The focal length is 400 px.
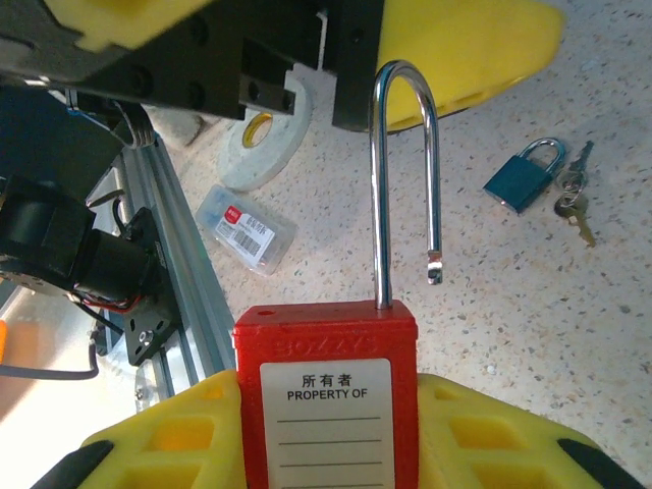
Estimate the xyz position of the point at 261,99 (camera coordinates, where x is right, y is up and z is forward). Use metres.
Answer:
(-0.023, 0.051, 0.136)

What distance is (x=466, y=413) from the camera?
0.230ft

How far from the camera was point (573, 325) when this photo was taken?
0.178 meters

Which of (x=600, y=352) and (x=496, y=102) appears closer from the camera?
(x=600, y=352)

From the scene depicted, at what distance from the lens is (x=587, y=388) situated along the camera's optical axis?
166 millimetres

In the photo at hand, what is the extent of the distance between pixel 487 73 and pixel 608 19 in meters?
0.160

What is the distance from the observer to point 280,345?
0.075 m

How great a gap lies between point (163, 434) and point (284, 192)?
28.8 cm

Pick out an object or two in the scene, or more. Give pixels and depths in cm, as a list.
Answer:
- blue padlock (522, 173): 20.8 cm
- red padlock (326, 357): 7.5 cm
- table (611, 336): 16.8 cm

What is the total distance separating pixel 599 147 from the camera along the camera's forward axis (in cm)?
19.9

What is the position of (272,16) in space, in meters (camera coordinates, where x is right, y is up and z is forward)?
(-0.017, 0.071, 0.122)

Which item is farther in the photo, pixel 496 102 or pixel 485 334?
pixel 496 102

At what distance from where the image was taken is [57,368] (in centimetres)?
49.3

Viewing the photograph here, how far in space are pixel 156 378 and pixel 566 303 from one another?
1.074ft

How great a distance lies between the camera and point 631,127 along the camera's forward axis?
0.193 metres

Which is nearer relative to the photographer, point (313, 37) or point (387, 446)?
point (387, 446)

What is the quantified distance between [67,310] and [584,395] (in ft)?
1.956

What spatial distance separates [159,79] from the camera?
89 millimetres
